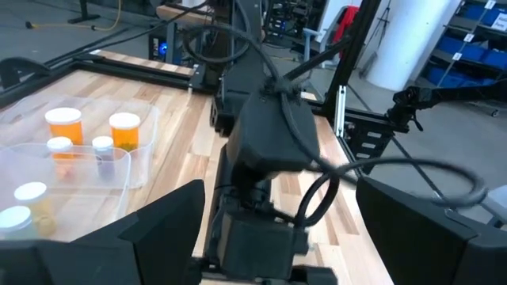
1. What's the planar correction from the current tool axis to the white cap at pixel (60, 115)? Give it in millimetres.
Go 314 millimeters to the left and 36 millimeters down.
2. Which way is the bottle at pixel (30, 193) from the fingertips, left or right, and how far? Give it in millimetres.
Probably 255 millimeters to the left.
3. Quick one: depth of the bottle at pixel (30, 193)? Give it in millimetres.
Estimated at 274 millimeters.
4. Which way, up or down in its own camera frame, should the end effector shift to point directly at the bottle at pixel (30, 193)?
That's a move down.
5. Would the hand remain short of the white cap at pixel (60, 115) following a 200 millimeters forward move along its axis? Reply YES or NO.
YES.
